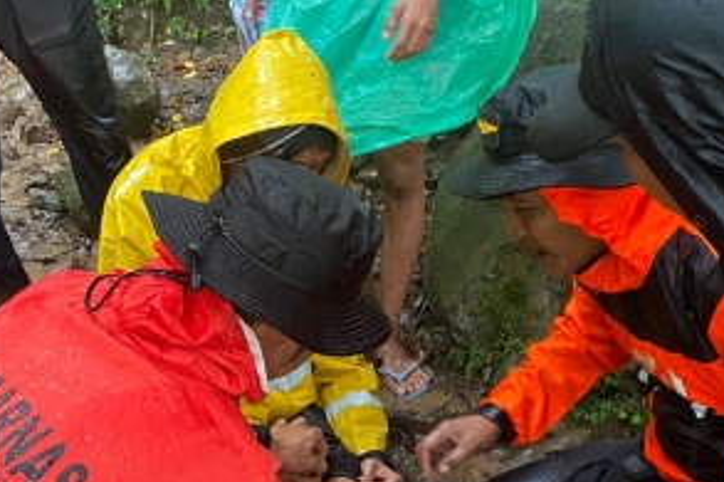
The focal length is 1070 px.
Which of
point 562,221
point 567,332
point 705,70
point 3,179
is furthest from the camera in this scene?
point 3,179

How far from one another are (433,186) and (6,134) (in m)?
2.55

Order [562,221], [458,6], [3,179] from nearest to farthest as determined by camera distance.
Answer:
1. [562,221]
2. [458,6]
3. [3,179]

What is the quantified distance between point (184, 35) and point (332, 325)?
5.34 m

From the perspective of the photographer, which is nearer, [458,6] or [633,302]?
[633,302]

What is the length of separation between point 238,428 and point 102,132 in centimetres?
189

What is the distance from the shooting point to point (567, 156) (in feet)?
7.23

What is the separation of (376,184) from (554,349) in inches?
88.9

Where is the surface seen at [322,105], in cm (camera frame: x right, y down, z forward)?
(-11, -38, 303)

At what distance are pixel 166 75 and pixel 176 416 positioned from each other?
501 cm

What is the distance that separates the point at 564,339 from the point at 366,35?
4.18ft

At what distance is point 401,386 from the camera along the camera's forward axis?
3934mm

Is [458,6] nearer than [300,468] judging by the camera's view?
No

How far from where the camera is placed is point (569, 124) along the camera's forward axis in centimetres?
214

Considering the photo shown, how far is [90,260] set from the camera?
494 centimetres

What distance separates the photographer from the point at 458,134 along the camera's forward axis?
5071 mm

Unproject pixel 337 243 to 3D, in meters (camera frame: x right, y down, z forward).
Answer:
(-0.05, 0.01, 2.11)

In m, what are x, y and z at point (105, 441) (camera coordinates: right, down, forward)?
(-0.44, 0.35, 1.87)

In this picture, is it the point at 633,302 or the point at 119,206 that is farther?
the point at 119,206

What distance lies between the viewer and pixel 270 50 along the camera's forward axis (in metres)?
3.11

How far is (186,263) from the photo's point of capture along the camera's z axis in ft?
6.75

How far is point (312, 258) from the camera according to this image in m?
2.07

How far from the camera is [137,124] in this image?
5.72 meters
